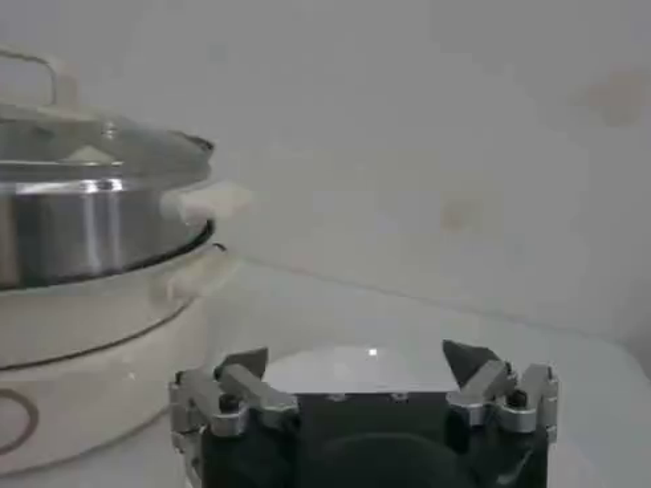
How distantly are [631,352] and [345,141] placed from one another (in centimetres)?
52.1

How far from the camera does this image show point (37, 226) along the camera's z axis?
24.9cm

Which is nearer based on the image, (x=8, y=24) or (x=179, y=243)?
(x=179, y=243)

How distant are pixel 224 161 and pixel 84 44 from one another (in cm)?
29.6

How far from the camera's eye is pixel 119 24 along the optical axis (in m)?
0.674

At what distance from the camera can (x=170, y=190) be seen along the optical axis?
0.996ft

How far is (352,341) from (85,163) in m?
0.358

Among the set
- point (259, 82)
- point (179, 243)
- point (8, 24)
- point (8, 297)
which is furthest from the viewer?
point (8, 24)

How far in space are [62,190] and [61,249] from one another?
0.036m

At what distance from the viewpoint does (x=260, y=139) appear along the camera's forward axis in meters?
0.665

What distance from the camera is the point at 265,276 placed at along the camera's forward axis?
678mm

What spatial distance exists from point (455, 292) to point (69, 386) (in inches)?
20.40

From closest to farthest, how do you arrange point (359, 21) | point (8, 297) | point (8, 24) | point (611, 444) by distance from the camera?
1. point (8, 297)
2. point (611, 444)
3. point (359, 21)
4. point (8, 24)

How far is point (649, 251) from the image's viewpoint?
56.9cm

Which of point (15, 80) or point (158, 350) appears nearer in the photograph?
point (158, 350)

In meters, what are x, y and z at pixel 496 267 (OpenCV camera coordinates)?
(0.252, 0.034, 0.628)

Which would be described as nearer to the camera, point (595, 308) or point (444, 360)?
point (444, 360)

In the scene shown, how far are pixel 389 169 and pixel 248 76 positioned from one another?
0.248 m

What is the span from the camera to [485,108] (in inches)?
22.35

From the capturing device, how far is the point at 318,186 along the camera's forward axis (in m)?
0.662

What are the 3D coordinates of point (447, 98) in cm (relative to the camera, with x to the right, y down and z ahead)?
(16.4, -19.4, 57.7)

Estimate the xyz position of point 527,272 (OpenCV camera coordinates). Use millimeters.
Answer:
(294, 41, 619)

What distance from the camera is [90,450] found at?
12.91 inches
